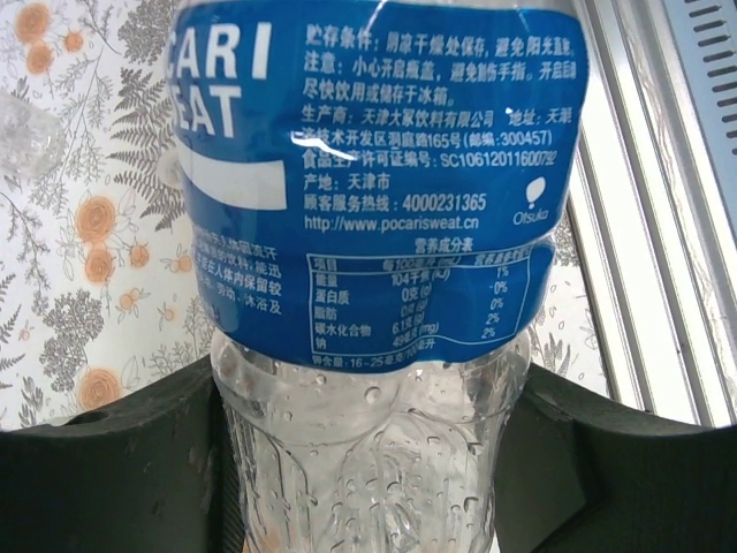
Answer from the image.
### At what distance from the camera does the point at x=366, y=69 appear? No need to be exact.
That's 5 cm.

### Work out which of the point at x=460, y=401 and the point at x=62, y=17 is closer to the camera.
It looks like the point at x=460, y=401 is nearer.

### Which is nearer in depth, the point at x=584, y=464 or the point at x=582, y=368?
The point at x=584, y=464 is closer.

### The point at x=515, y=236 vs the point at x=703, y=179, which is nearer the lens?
The point at x=515, y=236.

